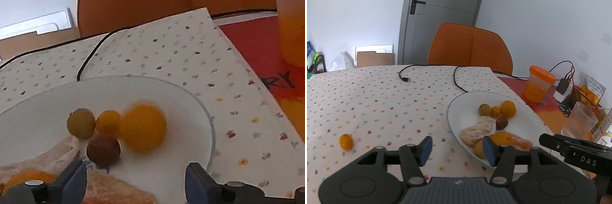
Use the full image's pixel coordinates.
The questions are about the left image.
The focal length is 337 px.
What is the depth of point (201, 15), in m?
0.517
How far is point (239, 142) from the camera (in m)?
0.252
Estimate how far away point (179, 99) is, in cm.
26.5
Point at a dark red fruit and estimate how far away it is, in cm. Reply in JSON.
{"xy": [103, 150], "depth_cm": 24.7}
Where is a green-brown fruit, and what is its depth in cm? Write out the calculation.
Pixel: (80, 123)
Opposite edges: (71, 134), (92, 113)
Span in pixels = √((92 − 71)² + (134 − 113)²) = 30 px
Real span ≈ 2.6 cm
Depth = focal length × real span / span in pixels = 337 × 2.6 / 30 = 29.2 cm
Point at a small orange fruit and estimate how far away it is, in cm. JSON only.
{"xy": [107, 122], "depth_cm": 27.4}
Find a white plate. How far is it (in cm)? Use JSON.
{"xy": [17, 128], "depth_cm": 29.5}
